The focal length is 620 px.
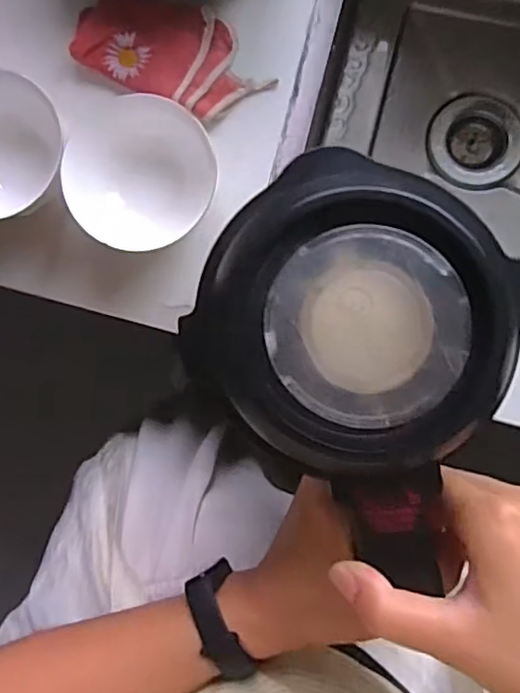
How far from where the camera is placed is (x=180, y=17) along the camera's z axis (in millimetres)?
509

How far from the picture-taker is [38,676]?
344 millimetres

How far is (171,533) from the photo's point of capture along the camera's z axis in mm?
473

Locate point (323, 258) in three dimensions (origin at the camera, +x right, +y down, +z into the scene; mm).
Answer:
(25, -36, 248)

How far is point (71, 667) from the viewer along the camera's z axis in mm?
351

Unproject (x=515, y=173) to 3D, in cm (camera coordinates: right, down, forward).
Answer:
(30.4, -20.8, 73.5)

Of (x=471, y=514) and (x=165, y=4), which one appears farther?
(x=165, y=4)

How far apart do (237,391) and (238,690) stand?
7.06 inches

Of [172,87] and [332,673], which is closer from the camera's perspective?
[332,673]

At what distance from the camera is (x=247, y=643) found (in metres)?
0.348

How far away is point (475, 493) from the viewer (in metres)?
0.294

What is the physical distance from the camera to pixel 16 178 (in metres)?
0.531

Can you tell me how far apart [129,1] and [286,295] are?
1.351 ft

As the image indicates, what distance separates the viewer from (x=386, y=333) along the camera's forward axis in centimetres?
24.9

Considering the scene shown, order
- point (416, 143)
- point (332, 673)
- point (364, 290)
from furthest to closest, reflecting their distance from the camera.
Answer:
1. point (416, 143)
2. point (332, 673)
3. point (364, 290)

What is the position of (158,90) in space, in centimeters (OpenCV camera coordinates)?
(-8.8, -22.3, 50.5)

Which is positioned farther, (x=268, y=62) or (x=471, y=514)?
(x=268, y=62)

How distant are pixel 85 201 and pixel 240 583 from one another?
30.0 cm

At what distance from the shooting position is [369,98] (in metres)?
0.718

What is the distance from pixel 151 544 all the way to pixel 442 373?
0.296 meters

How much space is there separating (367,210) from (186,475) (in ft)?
1.153

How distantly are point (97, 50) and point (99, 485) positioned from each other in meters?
0.386

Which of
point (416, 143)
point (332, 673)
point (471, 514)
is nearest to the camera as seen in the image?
point (471, 514)
